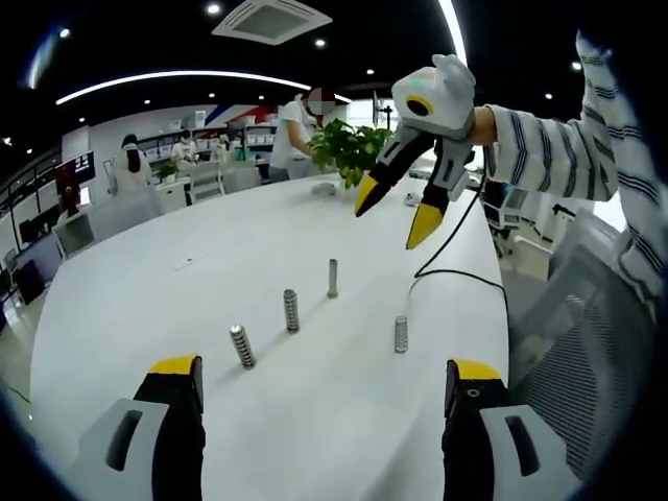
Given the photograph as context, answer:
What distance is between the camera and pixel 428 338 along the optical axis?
0.795ft

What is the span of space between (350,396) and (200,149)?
19.677 ft

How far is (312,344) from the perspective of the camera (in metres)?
0.241

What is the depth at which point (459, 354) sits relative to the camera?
215 mm

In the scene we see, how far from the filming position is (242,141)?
3.850 m

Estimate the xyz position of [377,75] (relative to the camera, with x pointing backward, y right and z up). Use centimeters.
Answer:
(-363.0, 111.9, 420.0)

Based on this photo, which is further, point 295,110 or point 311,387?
point 295,110

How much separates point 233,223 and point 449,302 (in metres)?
0.602

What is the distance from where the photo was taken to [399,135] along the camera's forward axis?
8.47 inches

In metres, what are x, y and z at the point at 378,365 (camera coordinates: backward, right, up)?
(-0.213, 0.054, -0.113)

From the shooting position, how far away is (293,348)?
9.29 inches

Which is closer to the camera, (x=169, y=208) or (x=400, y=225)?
(x=400, y=225)

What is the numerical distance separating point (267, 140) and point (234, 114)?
4.520 feet

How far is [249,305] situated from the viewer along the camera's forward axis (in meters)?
0.300

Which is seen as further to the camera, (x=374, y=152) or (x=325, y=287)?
(x=374, y=152)

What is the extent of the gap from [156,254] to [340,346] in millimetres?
515

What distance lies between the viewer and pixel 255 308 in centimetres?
29.5

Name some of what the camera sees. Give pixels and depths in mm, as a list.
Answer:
- bare pin [332,278]: 306 mm
- loose spring [402,332]: 245 mm
